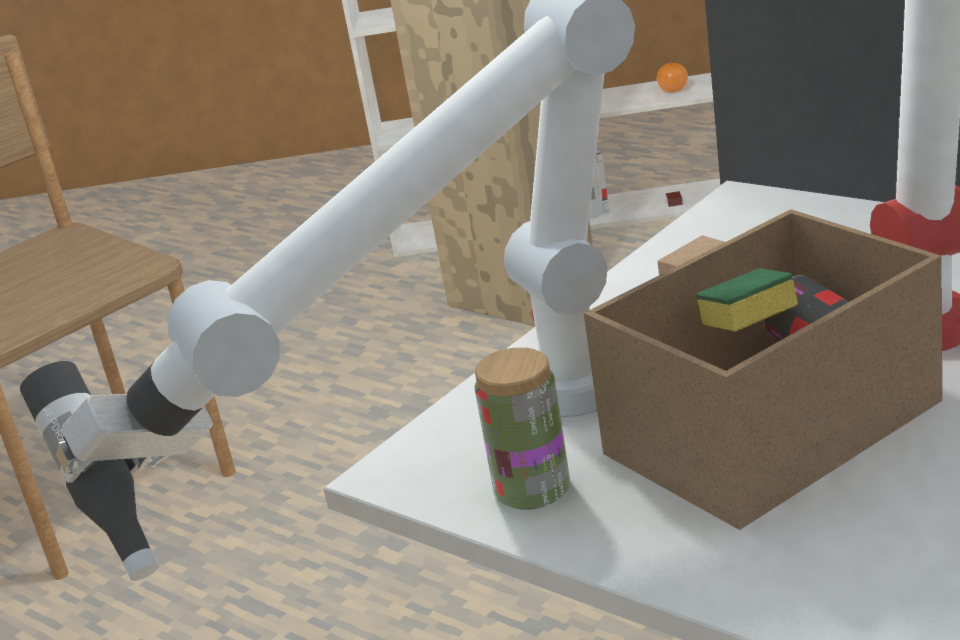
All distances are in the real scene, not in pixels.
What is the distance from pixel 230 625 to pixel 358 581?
0.737 ft

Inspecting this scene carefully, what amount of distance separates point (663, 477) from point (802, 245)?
32.5cm

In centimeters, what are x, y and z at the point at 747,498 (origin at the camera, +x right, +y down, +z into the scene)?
(25.3, 16.9, 134.0)

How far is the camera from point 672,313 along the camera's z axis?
58.55 inches

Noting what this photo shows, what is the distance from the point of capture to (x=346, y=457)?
2.771 metres

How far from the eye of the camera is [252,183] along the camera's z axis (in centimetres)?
420.5

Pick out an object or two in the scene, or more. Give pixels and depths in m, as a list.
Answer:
- bottle [100,480]: 1.356 m

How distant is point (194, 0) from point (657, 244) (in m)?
2.591

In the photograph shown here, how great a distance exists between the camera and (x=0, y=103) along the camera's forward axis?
268.0cm

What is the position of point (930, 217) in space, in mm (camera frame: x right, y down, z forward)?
(482, -110, 1515)

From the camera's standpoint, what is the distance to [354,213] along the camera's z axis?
1.322m

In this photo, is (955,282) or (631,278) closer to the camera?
(955,282)

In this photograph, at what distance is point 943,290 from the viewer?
5.127 feet

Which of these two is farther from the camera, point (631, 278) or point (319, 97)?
point (319, 97)

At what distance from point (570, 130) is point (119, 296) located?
1.280 m

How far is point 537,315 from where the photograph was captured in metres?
1.553

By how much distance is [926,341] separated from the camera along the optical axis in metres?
1.438

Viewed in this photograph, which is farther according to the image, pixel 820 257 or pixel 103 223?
pixel 103 223
